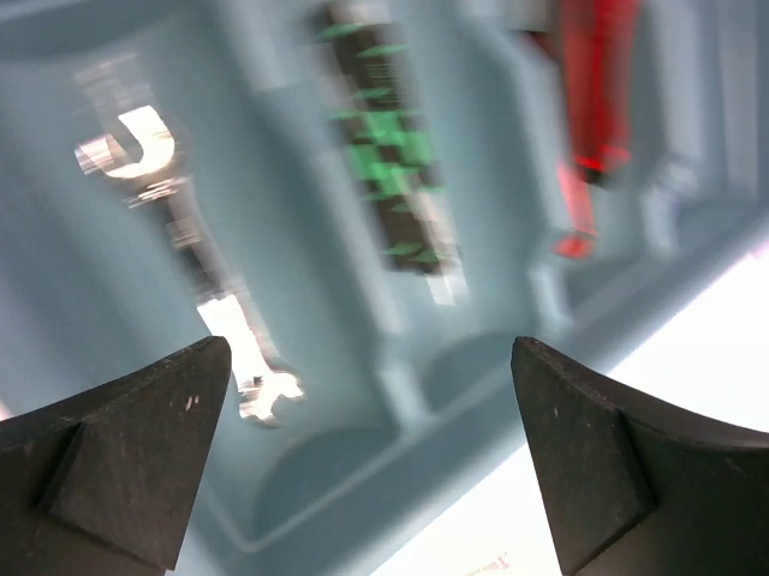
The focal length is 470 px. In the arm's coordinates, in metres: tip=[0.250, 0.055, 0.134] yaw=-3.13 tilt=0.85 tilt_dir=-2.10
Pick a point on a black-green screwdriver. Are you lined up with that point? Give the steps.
Black-green screwdriver: at (391, 179)
Going straight down, the gripper lands at: (261, 288)
Offset right in the picture ≈ 0.081 m
Offset up in the picture ≈ 0.060 m
Picture right, in the arm's axes = (cos(yaw), sin(yaw)) = (cos(-3.13), sin(-3.13)) = (-1.000, -0.012)
Picture up, in the arm's axes = (-sin(yaw), cos(yaw)) = (0.012, -1.000)
Move = offset right × picture right + offset up × picture up = 0.081 × (-1.000, -0.012) + 0.060 × (0.012, -1.000) = (-0.080, -0.061) m
Target = tip + move = (0.250, 0.055) + (-0.080, -0.061) = (0.170, -0.006) m
Distance to move = √((-0.080)² + (-0.061)²) = 0.101 m
Lined up (within 0.02 m)? 0.101 ≥ 0.02, so no
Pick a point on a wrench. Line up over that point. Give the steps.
Wrench: at (180, 228)
Going straight down, the gripper lands at: (261, 288)
Offset right in the picture ≈ -0.039 m
Offset up in the picture ≈ 0.033 m
Picture right, in the arm's axes = (cos(yaw), sin(yaw)) = (cos(-3.13), sin(-3.13)) = (-1.000, -0.012)
Picture up, in the arm's axes = (-sin(yaw), cos(yaw)) = (0.012, -1.000)
Move = offset right × picture right + offset up × picture up = -0.039 × (-1.000, -0.012) + 0.033 × (0.012, -1.000) = (0.039, -0.033) m
Target = tip + move = (0.250, 0.055) + (0.039, -0.033) = (0.289, 0.022) m
Distance to move = √(0.039² + (-0.033)²) = 0.051 m
Lined up before the move (within 0.02 m)? 0.051 ≥ 0.02, so no
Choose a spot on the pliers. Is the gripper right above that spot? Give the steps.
Pliers: at (590, 96)
Going straight down, the gripper lands at: (261, 288)
Offset right in the picture ≈ 0.211 m
Offset up in the picture ≈ 0.115 m
Picture right, in the arm's axes = (cos(yaw), sin(yaw)) = (cos(-3.13), sin(-3.13)) = (-1.000, -0.012)
Picture up, in the arm's axes = (-sin(yaw), cos(yaw)) = (0.012, -1.000)
Move = offset right × picture right + offset up × picture up = 0.211 × (-1.000, -0.012) + 0.115 × (0.012, -1.000) = (-0.210, -0.118) m
Target = tip + move = (0.250, 0.055) + (-0.210, -0.118) = (0.040, -0.063) m
Distance to move = √((-0.210)² + (-0.118)²) = 0.241 m
Lined up (within 0.02 m)? 0.241 ≥ 0.02, so no
